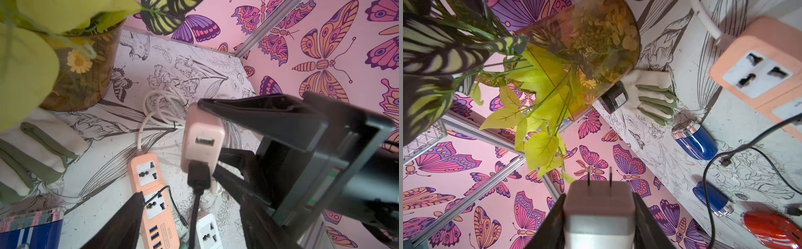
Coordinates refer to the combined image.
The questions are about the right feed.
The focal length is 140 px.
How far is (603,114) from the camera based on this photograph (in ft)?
2.190

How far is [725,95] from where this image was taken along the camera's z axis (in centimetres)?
18.4

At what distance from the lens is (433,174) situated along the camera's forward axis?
461mm

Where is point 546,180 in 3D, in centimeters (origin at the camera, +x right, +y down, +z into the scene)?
(-24.8, 25.9, 66.5)

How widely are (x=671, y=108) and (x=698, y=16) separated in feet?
0.516

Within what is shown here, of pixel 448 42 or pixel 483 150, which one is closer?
pixel 448 42

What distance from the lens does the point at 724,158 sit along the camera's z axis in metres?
0.248

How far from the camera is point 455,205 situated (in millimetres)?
636

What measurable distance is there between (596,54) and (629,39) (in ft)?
0.208

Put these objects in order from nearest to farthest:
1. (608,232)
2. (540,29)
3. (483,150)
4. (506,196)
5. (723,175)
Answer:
(608,232), (540,29), (723,175), (483,150), (506,196)

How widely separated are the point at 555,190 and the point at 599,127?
0.364 metres

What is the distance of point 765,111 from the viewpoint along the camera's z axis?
0.443ft

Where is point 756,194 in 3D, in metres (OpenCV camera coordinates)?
(0.268, 0.115, 0.238)

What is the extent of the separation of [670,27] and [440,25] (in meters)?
0.243

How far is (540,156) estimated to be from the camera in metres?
0.174

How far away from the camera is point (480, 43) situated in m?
0.115

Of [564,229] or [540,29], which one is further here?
[540,29]

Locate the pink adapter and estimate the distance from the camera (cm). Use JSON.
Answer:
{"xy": [599, 206], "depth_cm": 7.3}
